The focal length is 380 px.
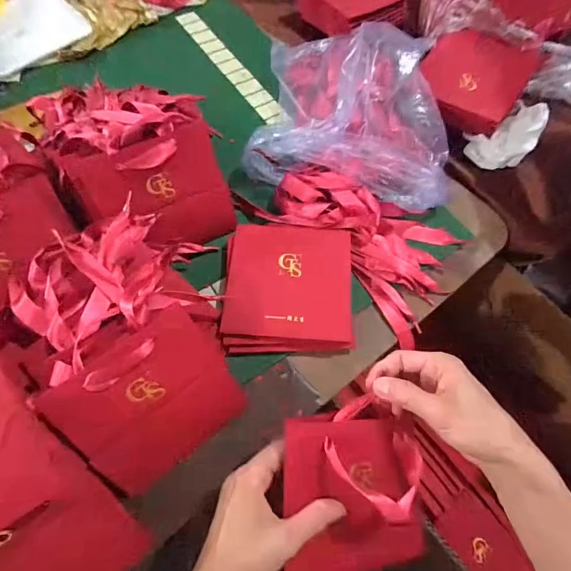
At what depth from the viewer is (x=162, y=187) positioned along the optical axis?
16.66 inches

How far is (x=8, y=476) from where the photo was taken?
38.0 cm

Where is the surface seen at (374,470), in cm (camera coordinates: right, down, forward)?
(7.7, 16.0, 33.0)

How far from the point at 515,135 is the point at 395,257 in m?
0.297

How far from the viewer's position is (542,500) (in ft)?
0.926

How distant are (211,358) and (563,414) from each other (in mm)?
634

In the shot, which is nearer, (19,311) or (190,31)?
(19,311)

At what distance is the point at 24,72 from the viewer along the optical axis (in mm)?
594

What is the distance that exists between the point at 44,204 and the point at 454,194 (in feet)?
1.674

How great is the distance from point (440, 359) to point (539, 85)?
22.39 inches

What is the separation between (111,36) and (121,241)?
473mm

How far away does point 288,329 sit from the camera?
415 mm

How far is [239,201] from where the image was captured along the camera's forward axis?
49.6 cm

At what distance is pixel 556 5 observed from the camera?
0.559 m

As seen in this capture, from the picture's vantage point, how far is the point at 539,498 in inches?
11.16

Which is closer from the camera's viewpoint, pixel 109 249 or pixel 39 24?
pixel 109 249

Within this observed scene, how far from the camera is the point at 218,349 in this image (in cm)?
40.3

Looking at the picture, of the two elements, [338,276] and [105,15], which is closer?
[338,276]

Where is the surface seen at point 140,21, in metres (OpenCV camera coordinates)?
(-0.253, -0.461, 0.666)

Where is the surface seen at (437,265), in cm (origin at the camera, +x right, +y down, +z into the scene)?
(19.1, -2.5, 47.9)

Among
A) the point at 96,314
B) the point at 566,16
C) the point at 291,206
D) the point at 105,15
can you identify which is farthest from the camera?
the point at 105,15

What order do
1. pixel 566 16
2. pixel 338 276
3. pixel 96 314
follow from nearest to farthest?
pixel 96 314
pixel 338 276
pixel 566 16

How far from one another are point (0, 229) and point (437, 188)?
18.83 inches
